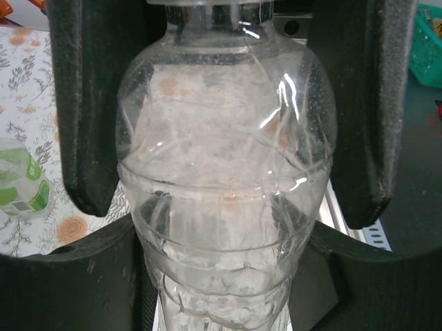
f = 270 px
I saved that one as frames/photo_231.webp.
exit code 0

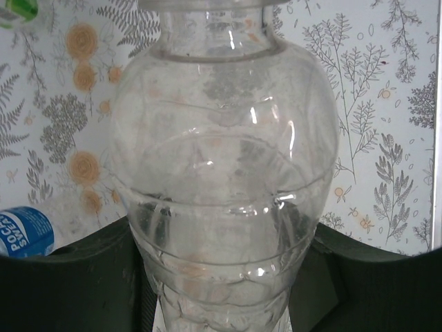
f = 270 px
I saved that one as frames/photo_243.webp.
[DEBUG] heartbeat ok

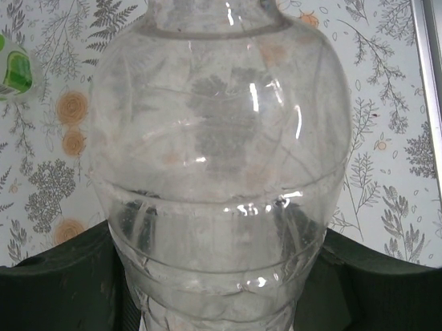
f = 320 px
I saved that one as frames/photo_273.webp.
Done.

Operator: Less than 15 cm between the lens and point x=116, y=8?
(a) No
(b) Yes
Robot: a
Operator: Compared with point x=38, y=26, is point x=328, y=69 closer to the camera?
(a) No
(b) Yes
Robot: b
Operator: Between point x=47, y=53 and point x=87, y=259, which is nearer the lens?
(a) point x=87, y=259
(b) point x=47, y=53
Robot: a
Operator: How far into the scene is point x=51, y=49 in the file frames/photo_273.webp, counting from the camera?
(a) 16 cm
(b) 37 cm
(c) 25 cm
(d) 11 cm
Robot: b
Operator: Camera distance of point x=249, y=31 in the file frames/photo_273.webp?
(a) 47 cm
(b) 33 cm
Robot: b
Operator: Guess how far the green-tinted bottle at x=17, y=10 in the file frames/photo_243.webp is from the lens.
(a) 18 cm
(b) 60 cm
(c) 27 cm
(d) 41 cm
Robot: c
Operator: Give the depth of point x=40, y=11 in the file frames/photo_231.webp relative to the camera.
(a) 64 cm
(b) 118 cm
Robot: a
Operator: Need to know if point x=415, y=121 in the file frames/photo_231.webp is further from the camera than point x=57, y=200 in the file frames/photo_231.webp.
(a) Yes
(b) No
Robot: a
